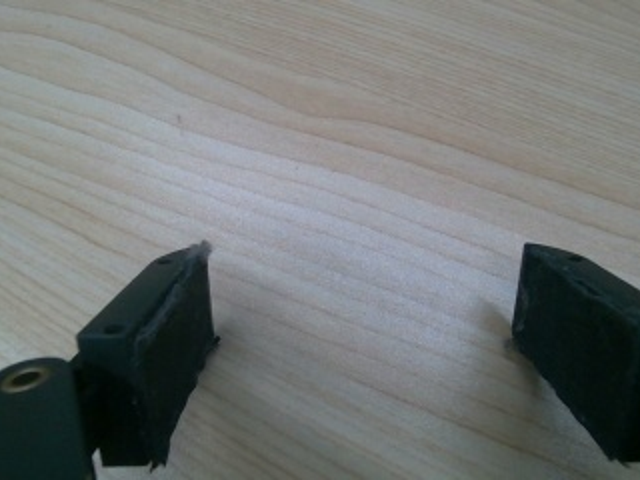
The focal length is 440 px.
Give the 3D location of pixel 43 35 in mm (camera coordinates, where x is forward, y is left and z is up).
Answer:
(179, 114, 85)

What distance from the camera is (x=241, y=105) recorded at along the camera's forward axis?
16.1cm

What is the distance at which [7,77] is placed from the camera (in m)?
0.168

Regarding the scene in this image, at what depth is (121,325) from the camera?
0.063m

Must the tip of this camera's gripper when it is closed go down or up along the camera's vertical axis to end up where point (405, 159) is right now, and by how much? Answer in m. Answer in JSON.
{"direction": "up", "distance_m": 0.034}

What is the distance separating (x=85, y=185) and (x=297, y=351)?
90mm

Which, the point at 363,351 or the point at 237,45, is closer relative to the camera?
the point at 363,351

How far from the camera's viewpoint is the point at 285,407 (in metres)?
0.111

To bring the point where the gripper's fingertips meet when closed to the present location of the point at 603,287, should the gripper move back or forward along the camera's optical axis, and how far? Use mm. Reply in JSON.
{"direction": "back", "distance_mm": 40}

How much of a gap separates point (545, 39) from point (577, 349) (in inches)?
6.01

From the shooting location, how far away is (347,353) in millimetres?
118

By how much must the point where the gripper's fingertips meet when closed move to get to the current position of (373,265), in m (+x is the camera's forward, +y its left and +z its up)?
(0.018, -0.006, -0.001)

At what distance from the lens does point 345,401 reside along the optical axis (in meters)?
0.112

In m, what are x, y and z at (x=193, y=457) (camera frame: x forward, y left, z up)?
(0.106, 0.031, -0.053)

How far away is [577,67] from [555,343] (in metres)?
0.138

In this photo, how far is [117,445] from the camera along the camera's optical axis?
65 mm

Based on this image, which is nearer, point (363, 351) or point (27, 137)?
point (363, 351)

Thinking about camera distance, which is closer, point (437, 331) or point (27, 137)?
point (437, 331)

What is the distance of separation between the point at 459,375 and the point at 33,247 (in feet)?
0.428

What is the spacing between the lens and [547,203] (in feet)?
0.462

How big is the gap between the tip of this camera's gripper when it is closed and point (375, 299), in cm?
1.7

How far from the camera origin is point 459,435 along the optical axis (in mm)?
107

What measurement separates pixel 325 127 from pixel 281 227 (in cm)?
4.3

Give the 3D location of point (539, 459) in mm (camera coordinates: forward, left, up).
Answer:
(104, -53, -53)

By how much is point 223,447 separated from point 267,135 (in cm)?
10.0
